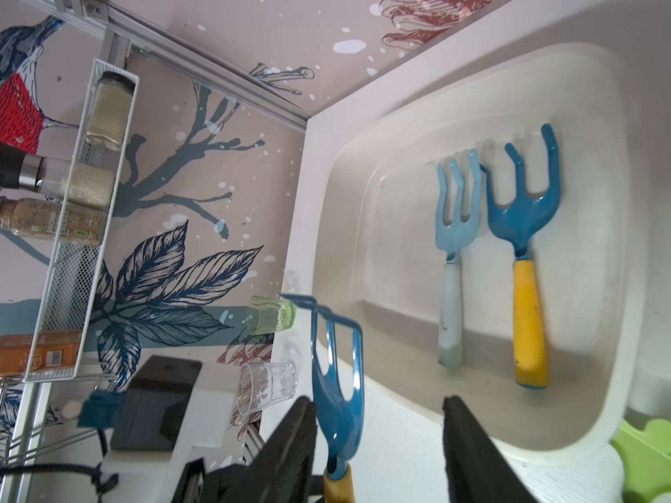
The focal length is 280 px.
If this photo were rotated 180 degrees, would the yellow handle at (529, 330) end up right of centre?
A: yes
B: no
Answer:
B: no
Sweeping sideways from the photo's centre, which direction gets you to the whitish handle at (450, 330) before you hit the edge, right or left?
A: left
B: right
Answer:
B: right
